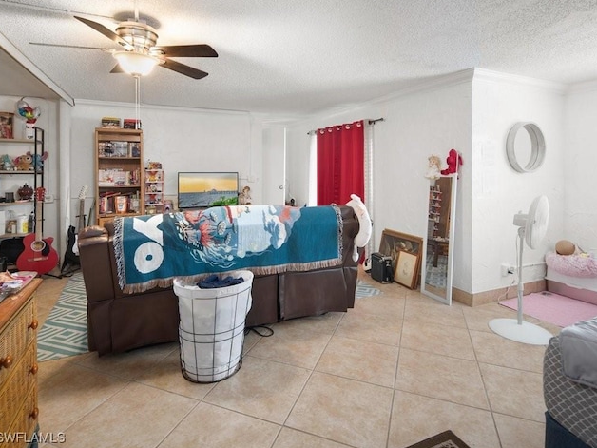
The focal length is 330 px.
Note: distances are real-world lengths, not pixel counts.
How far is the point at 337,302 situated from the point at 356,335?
0.34 meters

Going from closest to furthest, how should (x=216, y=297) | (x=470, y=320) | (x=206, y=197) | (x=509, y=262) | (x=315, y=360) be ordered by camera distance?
(x=216, y=297)
(x=315, y=360)
(x=470, y=320)
(x=509, y=262)
(x=206, y=197)

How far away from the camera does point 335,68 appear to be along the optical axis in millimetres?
3169

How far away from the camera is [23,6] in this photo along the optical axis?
6.60 ft

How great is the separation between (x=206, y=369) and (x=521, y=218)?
2659 mm

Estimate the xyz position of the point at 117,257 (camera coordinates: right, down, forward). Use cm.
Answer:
(-115, 21, 207)

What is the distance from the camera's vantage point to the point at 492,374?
2115 millimetres

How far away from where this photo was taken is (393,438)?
1.58 m

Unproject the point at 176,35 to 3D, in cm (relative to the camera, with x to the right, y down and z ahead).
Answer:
(-92, -141, 246)

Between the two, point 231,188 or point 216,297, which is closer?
point 216,297

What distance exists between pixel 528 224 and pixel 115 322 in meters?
3.10

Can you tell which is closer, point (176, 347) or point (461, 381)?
point (461, 381)

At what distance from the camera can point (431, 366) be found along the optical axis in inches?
86.3

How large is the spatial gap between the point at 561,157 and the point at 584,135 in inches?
11.3

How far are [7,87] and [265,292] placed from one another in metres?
3.93

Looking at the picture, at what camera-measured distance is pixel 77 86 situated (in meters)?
3.84

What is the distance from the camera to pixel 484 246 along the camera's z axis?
11.0 feet

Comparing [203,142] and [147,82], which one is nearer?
[147,82]

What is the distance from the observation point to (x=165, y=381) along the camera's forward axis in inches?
78.6

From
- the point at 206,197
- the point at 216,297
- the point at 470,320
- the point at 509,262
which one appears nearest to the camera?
the point at 216,297

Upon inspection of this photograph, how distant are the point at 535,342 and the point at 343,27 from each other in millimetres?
2733

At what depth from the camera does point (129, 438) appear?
5.11 feet

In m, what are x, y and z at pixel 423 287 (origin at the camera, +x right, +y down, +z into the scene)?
(1.38, 0.71, 3.66)
